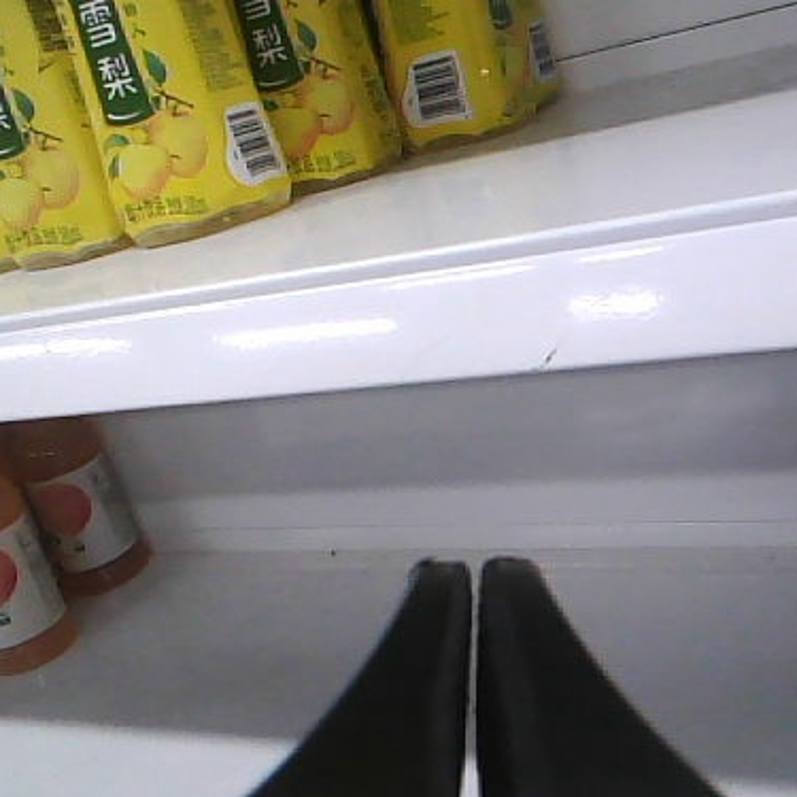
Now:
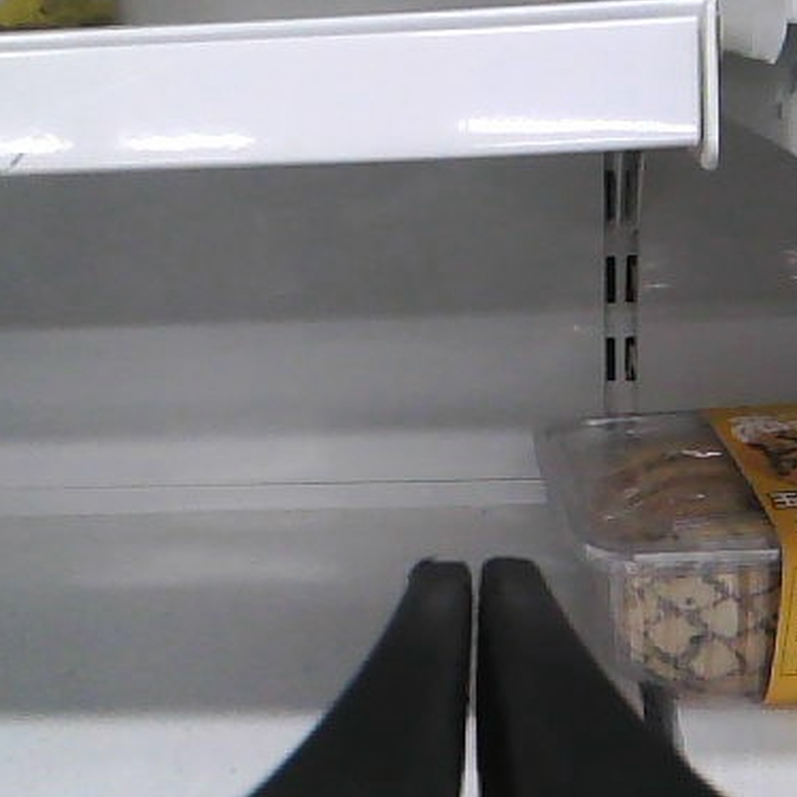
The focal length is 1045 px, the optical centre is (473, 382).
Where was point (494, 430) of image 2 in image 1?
out of view
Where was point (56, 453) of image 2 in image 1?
[530, 493]
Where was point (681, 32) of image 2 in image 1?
out of view
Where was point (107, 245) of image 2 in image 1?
hidden
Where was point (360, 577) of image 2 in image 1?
out of view
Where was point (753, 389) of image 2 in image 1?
out of view
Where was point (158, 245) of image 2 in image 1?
hidden
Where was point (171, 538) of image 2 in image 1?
[643, 576]
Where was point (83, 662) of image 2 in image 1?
hidden
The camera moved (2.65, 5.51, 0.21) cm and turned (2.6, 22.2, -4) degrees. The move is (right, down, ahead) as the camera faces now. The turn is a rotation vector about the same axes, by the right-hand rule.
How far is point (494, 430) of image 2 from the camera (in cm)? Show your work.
Same point in image 1: out of view, so can't triangulate
Depth by eye ~ 64.9 cm
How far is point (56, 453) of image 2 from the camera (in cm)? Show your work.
Same point in image 1: (530, 493)
Lens distortion: small
Without the rotation = (530, 493) rotated by (-2.6, -22.2, 4) degrees = (100, 539)
Disparity in y = 539 - 453 = 86 px
Pixels from centre = 539 - 382 = 157 px
Depth = (focal length * move down - pixels from centre * move ahead) / disparity = (1045 * 5.51 - 157 * 0.21) / 86 = (5757.95 - 32.97) / 86 = 5724.98 / 86 = 66.6 cm
